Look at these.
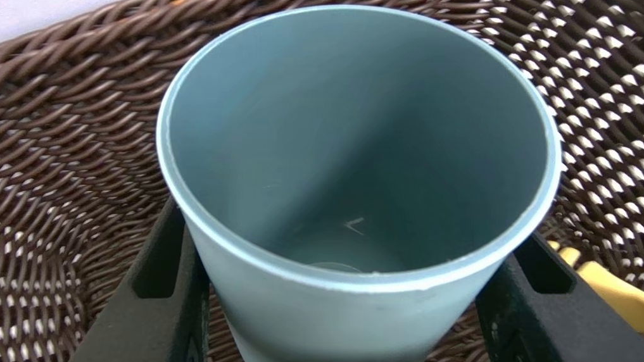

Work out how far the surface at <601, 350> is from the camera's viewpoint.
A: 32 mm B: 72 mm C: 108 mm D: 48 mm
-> B
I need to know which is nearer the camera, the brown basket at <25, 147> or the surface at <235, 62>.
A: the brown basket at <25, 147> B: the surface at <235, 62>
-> B
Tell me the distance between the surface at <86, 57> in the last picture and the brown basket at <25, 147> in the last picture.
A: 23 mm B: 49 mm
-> B
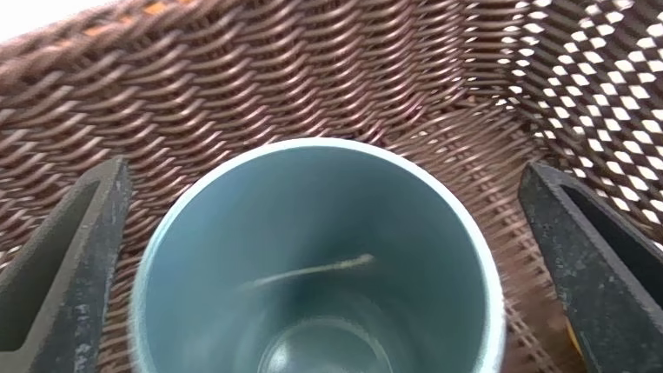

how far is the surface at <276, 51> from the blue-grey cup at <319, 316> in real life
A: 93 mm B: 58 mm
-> A
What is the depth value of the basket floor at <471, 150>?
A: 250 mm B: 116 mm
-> A
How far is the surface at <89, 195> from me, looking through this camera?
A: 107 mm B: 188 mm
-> A
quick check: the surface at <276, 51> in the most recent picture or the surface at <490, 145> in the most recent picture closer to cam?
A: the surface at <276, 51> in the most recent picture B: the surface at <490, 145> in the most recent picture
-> A
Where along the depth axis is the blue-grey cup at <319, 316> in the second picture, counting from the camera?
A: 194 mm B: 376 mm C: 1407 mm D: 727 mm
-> A
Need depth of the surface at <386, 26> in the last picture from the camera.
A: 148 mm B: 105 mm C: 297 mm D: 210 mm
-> D
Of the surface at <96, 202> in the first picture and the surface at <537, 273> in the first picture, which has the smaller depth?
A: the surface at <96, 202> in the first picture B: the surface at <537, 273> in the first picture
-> B
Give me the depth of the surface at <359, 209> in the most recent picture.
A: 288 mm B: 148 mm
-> B
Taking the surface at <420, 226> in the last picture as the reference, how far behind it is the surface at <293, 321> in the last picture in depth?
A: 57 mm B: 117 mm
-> A
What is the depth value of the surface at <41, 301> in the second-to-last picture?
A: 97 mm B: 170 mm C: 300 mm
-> B
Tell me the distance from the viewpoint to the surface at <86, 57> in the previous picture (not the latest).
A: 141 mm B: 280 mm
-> A
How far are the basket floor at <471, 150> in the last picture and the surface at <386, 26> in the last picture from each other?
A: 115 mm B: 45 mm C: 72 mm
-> C
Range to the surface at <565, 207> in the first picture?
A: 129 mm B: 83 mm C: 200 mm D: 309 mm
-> C
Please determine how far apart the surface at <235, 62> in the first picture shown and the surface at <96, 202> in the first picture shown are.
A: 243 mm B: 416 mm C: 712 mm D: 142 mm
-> D
